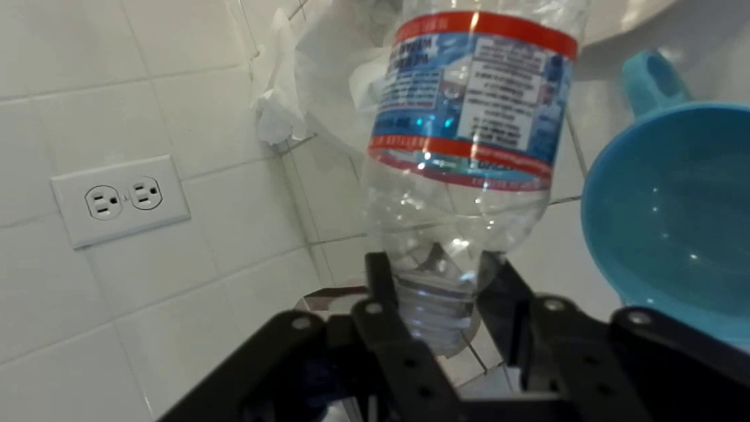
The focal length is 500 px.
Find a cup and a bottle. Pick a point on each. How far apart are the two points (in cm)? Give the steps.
Cup: pixel (681, 213), depth ≈ 23.6 cm
Bottle: pixel (471, 104), depth ≈ 13.6 cm
Gap in the image plane ≈ 12.8 cm
Depth gap = 23.6 - 13.6 = 10.0 cm
Straight-line distance = sqrt(gap in the image plane^2 + depth gap^2) = sqrt(12.8^2 + 10.0^2) = 16.2 cm
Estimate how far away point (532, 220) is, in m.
0.147
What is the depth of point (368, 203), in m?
0.161
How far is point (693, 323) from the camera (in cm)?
22.1
